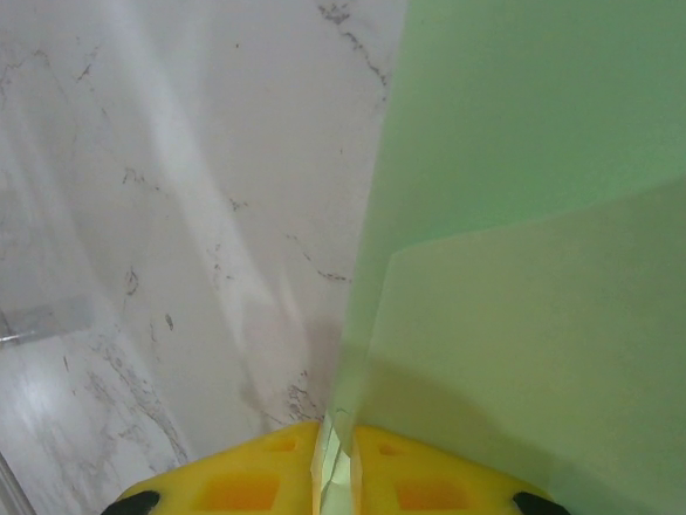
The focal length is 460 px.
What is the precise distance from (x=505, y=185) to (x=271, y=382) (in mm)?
74

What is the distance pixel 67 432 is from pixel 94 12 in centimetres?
23.6

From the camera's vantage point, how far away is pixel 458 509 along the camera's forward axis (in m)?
0.061

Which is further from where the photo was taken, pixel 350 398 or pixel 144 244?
pixel 144 244

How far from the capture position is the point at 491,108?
62mm

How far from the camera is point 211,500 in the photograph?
68 millimetres

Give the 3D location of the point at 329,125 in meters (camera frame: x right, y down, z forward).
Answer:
(-0.002, -0.024, 0.083)

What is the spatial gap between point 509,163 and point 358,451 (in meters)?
0.051

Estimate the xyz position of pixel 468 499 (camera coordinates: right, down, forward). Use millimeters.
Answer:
(18, 35, 65)

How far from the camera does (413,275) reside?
0.076 meters

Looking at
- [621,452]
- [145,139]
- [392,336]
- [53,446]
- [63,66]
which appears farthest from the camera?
[53,446]

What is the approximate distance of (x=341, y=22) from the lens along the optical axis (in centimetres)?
7.8

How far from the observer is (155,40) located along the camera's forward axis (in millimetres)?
118

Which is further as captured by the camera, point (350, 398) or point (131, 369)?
point (131, 369)

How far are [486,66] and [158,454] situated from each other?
0.174 metres

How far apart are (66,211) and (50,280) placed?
0.056 m

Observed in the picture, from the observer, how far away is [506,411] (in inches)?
2.74

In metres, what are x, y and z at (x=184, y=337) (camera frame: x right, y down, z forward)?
(-0.048, 0.024, 0.138)

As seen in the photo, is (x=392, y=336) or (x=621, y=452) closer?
(x=621, y=452)

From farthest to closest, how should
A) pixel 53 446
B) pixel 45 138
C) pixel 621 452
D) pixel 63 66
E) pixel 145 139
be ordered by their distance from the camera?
pixel 53 446 → pixel 45 138 → pixel 63 66 → pixel 145 139 → pixel 621 452

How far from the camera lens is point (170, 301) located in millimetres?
140

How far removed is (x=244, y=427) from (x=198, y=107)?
0.084 m

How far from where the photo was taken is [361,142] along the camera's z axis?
0.261 ft
